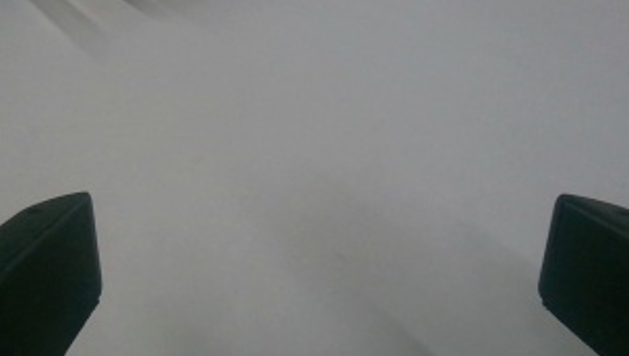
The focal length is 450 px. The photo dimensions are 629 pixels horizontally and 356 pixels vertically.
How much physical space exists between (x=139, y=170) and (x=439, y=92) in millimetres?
127

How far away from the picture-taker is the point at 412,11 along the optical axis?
0.24 metres

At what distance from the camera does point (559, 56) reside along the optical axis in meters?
0.21

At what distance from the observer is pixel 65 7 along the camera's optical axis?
0.26 m

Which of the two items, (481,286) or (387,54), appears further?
(387,54)

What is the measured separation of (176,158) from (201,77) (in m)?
0.05

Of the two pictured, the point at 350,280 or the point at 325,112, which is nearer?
the point at 350,280

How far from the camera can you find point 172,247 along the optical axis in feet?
0.48

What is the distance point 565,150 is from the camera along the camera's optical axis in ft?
0.56

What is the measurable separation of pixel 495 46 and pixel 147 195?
0.549 feet

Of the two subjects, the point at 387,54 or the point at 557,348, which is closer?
the point at 557,348

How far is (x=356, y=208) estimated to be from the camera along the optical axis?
156 mm

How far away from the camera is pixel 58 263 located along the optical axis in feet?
0.23

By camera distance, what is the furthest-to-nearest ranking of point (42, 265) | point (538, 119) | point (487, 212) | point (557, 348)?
point (538, 119) → point (487, 212) → point (557, 348) → point (42, 265)

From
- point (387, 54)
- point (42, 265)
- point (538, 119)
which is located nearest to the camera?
point (42, 265)

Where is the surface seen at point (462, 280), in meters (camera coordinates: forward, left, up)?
(0.137, -0.043, -0.030)

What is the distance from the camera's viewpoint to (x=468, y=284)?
0.446 ft

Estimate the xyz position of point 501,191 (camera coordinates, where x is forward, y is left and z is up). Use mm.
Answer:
(159, -63, -5)

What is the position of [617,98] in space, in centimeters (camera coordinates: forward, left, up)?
(18.8, -11.8, 3.1)

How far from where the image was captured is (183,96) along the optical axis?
0.20m

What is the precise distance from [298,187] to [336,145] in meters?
0.03

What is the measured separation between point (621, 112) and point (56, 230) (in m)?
0.20
